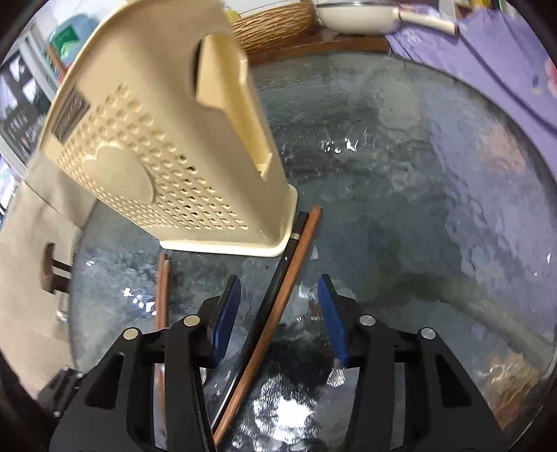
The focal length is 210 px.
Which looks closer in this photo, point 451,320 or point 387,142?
point 451,320

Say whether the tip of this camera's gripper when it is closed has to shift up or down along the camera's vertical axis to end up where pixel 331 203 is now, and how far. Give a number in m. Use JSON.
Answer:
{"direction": "up", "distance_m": 0.053}

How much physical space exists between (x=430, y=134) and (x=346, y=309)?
201 mm

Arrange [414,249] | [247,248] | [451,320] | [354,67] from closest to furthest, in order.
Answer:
[451,320], [414,249], [247,248], [354,67]

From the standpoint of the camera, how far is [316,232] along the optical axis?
0.153 metres

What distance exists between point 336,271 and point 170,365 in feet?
0.367

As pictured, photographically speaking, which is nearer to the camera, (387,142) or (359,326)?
(359,326)

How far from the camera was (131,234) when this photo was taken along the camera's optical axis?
231 mm

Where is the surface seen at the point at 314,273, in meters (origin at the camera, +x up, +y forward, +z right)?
(-0.032, 0.138, 0.024)

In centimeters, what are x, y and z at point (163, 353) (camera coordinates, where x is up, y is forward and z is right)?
(-5.1, 6.5, -4.6)

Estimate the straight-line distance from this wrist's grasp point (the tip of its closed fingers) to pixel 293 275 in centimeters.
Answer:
1.1

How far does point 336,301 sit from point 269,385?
0.075 metres

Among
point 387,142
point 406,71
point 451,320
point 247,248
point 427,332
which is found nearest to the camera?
point 427,332

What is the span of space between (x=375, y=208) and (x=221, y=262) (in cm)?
12.5

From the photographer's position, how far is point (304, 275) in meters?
0.140

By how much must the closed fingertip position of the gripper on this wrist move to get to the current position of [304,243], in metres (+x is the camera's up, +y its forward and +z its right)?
(0.024, 0.014, 0.016)

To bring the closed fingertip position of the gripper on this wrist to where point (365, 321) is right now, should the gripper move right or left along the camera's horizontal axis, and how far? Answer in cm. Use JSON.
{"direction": "right", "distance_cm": 3.4}

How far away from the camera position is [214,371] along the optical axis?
0.120m

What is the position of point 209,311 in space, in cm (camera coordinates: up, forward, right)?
(-3.9, 8.7, -3.1)

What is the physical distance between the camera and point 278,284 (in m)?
0.137

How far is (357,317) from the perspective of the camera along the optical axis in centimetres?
8.2

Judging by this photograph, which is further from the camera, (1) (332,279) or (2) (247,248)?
(2) (247,248)

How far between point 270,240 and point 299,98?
230mm

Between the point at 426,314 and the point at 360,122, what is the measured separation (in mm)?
195

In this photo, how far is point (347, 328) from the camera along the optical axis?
0.077 metres

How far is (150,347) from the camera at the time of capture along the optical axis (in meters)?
0.065

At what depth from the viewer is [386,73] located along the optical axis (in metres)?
0.255
